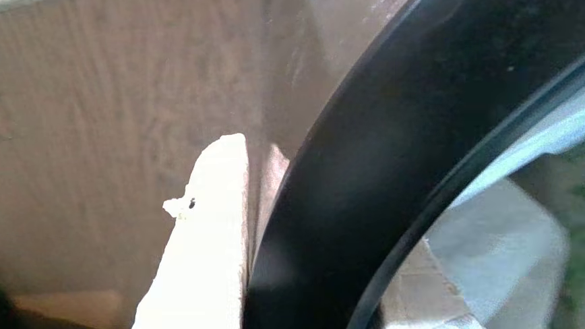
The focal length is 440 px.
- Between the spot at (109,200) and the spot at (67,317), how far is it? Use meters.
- Somewhere around 0.238 m.
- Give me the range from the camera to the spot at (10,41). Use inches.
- About 16.7 in.
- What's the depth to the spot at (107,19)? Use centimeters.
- 41.0 cm, roughly.
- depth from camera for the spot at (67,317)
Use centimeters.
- Somewhere near 60.5 cm.
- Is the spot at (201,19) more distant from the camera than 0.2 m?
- yes
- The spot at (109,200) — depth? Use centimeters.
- Estimated at 50.2 cm.
